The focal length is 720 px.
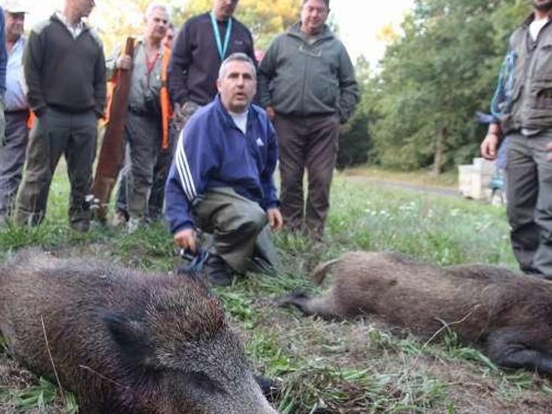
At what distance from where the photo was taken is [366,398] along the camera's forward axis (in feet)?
9.62

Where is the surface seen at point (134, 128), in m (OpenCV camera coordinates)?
(-1.39, -0.78, 7.12)

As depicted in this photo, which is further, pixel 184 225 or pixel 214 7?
pixel 214 7

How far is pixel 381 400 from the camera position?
9.49 ft

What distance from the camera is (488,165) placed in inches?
917

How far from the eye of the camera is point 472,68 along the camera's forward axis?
112 ft

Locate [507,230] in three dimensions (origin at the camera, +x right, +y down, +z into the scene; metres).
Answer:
(3.32, 0.34, 10.30)

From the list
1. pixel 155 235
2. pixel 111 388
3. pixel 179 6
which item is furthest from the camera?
pixel 179 6

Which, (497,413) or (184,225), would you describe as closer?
(497,413)

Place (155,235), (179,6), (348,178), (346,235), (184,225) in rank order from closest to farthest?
(184,225) → (155,235) → (346,235) → (348,178) → (179,6)

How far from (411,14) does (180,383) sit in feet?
130

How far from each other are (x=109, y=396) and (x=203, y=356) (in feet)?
1.43

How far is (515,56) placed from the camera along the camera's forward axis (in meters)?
5.46

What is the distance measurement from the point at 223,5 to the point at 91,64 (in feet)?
4.32

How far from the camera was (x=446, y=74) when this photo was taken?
35.8 m

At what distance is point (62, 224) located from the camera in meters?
6.51

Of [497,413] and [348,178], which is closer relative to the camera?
[497,413]

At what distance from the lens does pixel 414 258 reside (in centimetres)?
498

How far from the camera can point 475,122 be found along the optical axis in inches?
1371

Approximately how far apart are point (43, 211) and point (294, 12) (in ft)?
98.9

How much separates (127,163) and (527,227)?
416 centimetres

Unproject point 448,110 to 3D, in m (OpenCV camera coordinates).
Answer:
(8.86, -4.95, 36.94)

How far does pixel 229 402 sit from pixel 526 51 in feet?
12.6
